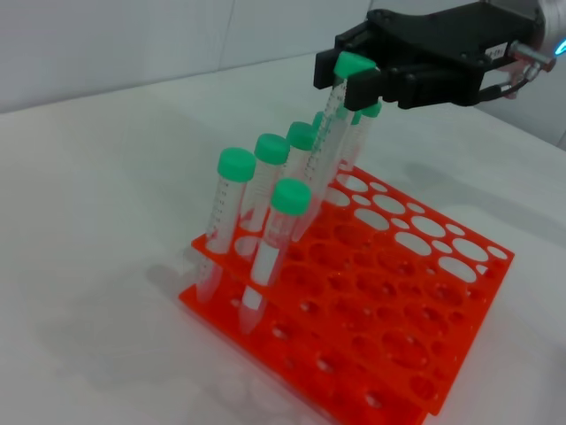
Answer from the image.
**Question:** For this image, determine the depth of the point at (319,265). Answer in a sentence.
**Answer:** It's roughly 35cm from the lens.

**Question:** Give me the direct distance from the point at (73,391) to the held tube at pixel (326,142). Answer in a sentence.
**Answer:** It comes to 20cm.

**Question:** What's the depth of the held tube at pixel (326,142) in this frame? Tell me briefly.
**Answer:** Roughly 32cm from the viewpoint.

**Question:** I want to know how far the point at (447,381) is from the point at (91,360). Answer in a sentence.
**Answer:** It comes to 20cm.

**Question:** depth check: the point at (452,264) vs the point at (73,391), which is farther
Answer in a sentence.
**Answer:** The point at (452,264) lies farther out.

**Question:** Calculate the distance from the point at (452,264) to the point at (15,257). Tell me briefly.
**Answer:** Estimated: 34cm.

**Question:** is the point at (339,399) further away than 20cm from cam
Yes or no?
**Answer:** yes

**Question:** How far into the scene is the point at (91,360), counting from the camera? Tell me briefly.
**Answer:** 31cm from the camera.

